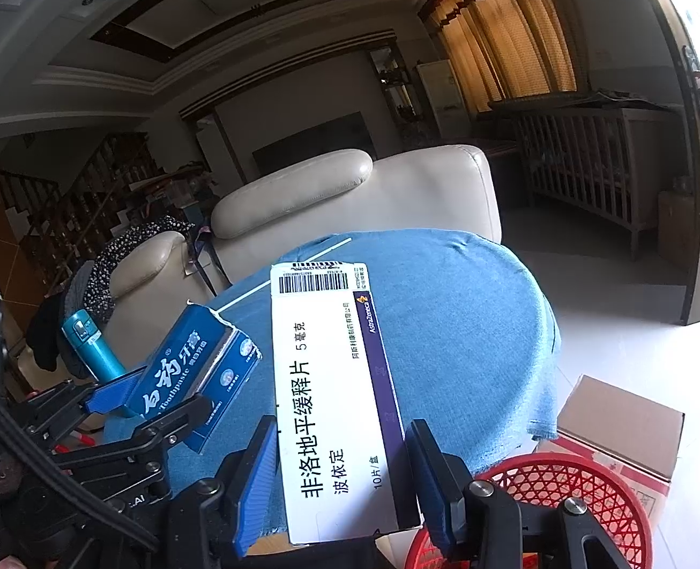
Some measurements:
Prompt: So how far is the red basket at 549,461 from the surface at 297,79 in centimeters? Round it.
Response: Best guess: 501 cm.

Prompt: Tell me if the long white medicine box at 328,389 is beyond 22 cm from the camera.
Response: Nope.

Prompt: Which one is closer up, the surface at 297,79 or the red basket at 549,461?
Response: The red basket at 549,461 is nearer the lens.

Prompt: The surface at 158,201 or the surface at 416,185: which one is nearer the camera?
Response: The surface at 416,185 is closer to the camera.

